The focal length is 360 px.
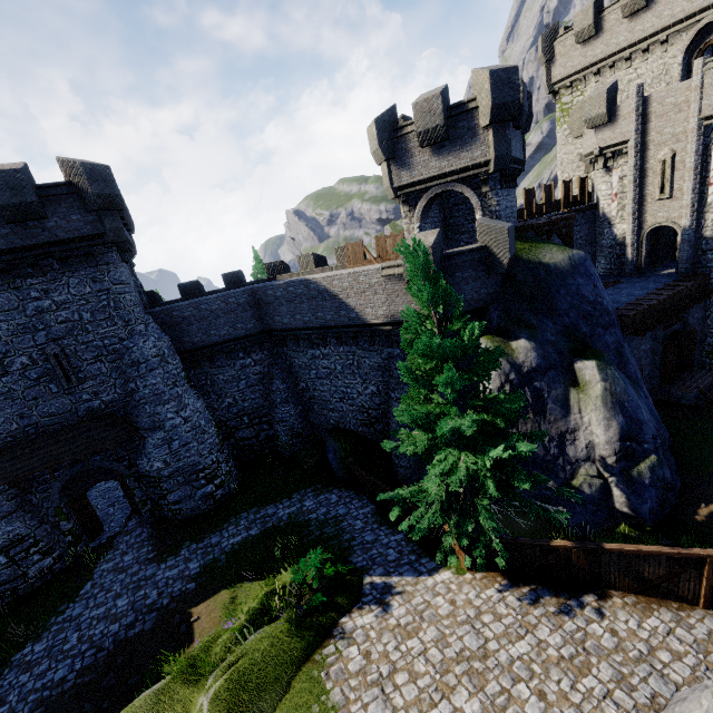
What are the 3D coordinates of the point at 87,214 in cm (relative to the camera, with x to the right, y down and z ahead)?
(-1153, -609, 1528)

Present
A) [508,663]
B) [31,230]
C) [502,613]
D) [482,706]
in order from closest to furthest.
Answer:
1. [482,706]
2. [508,663]
3. [502,613]
4. [31,230]

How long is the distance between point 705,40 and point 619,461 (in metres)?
26.3

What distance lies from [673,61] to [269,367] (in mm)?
31678

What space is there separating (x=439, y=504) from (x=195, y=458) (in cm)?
1379

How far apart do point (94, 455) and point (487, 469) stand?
1822 centimetres

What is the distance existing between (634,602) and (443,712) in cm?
626

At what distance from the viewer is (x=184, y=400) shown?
60.8ft

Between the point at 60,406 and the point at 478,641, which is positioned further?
the point at 60,406

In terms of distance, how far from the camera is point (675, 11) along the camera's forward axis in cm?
2130

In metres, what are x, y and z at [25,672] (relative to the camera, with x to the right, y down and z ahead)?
(-11.70, 11.15, 12.59)

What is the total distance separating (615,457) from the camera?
13625 mm

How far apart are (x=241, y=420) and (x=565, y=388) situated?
58.9ft

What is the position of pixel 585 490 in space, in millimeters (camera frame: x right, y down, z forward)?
(8850, 5190, 13781)

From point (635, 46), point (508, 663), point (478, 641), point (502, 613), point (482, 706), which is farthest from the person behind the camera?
point (635, 46)

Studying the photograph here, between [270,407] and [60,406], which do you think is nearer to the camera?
[60,406]

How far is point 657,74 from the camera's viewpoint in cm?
2312

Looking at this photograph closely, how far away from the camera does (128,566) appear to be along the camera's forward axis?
16406 millimetres

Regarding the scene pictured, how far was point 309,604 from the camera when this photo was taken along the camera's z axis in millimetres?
10227

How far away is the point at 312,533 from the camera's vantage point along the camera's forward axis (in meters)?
15.6

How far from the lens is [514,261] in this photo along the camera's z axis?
16.2 m

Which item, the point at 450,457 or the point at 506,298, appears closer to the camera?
the point at 450,457

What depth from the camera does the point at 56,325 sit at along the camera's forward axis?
15.9 meters
